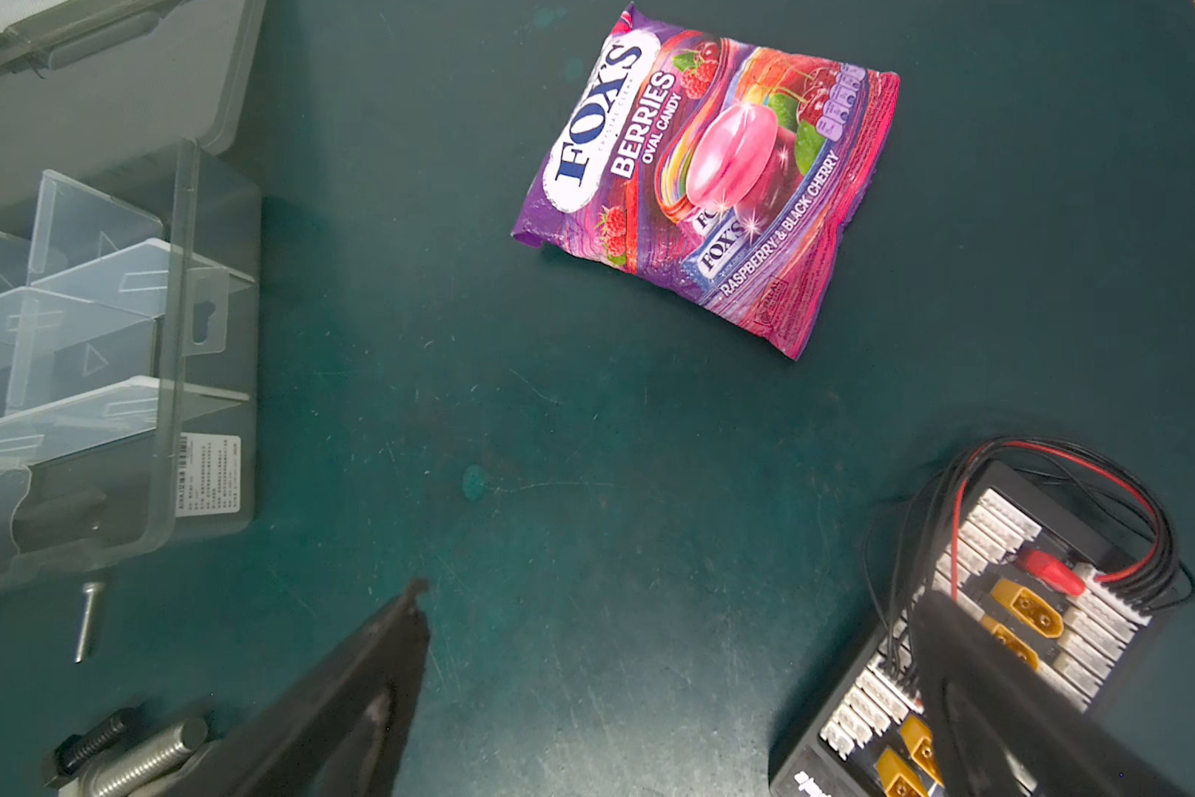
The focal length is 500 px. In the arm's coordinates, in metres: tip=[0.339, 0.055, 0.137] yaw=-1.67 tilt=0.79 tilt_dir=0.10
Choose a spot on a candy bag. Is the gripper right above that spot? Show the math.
Candy bag: at (701, 181)
Spot straight below the gripper: (720, 557)
Gap right in the picture ≈ 0.000 m
Gap up in the picture ≈ 0.149 m
Picture right, in the arm's axes = (cos(yaw), sin(yaw)) = (cos(-1.67), sin(-1.67)) = (-0.099, -0.995)
Picture up, in the arm's axes = (-sin(yaw), cos(yaw)) = (0.995, -0.099)
Move = gap right × picture right + gap up × picture up = 0.000 × (-0.099, -0.995) + 0.149 × (0.995, -0.099) = (0.148, -0.015) m
Target = tip + move = (0.339, 0.055) + (0.148, -0.015) = (0.487, 0.040) m
Distance to move = √(0.148² + (-0.015)²) = 0.149 m
Lined up (within 0.02 m)? 0.149 ≥ 0.02, so no
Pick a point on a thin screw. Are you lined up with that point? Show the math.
Thin screw: at (89, 604)
Spot straight below the gripper: (720, 557)
Gap right in the picture ≈ -0.324 m
Gap up in the picture ≈ -0.022 m
Picture right, in the arm's axes = (cos(yaw), sin(yaw)) = (cos(-1.67), sin(-1.67)) = (-0.099, -0.995)
Picture up, in the arm's axes = (-sin(yaw), cos(yaw)) = (0.995, -0.099)
Move = gap right × picture right + gap up × picture up = -0.324 × (-0.099, -0.995) + (-0.022) × (0.995, -0.099) = (0.010, 0.325) m
Target = tip + move = (0.339, 0.055) + (0.010, 0.325) = (0.349, 0.380) m
Distance to move = √(0.010² + 0.325²) = 0.325 m
Lined up (within 0.02 m)? 0.325 ≥ 0.02, so no
